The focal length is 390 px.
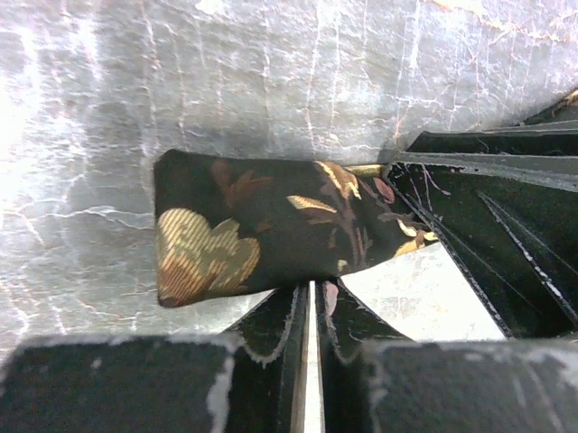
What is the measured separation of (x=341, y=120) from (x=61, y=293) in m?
0.105

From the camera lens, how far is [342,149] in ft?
0.480

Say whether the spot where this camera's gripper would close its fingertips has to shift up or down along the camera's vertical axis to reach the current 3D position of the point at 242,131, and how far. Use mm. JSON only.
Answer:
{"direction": "up", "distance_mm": 46}

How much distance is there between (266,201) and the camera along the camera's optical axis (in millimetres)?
102

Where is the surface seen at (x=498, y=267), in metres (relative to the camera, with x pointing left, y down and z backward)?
(-0.070, 0.017, -0.126)

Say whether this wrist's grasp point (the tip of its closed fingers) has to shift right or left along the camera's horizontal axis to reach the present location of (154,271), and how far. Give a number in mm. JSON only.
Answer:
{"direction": "left", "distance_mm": 51}

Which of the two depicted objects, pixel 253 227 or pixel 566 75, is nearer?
pixel 253 227

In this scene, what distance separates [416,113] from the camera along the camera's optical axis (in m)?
0.158

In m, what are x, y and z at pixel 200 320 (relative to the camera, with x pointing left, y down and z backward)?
(0.031, 0.037, -0.139)

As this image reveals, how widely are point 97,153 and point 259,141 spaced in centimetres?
4.8

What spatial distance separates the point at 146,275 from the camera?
0.411 ft

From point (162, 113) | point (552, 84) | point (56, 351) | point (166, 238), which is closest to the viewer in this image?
point (56, 351)

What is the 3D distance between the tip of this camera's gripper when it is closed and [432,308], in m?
0.090

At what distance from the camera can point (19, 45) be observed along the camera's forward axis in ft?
0.313

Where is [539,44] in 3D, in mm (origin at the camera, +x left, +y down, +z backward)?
(-124, -85, -183)

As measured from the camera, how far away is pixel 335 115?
0.462ft

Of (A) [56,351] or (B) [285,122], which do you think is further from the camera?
(B) [285,122]

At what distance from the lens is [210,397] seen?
0.103 feet

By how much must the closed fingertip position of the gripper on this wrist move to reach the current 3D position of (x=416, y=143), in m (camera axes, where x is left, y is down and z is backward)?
(-0.043, -0.048, -0.005)

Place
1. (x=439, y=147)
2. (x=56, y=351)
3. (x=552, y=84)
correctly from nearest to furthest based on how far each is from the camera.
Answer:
(x=56, y=351) < (x=439, y=147) < (x=552, y=84)

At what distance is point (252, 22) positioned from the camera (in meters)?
0.118

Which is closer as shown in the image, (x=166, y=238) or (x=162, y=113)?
(x=166, y=238)

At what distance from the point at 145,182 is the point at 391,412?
0.104 m

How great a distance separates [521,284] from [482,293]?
0.012m

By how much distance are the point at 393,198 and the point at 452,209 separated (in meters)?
0.022

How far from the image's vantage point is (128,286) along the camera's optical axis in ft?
0.405

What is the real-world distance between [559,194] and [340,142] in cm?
7.3
